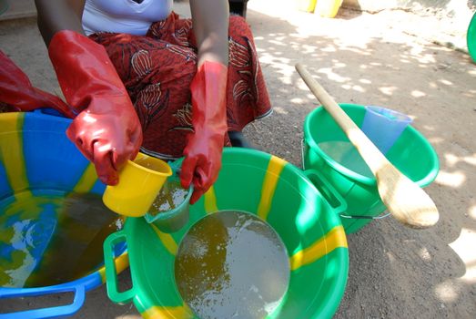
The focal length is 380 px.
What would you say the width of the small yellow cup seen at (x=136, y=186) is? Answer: 76 mm
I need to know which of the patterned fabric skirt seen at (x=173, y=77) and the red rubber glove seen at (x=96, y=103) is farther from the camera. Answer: the patterned fabric skirt
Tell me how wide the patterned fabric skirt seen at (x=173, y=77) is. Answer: 425 mm
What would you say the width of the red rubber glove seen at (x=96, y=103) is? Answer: 126 mm
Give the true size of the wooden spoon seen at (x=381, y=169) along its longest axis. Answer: 398 mm
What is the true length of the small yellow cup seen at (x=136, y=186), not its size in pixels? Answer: 118 mm
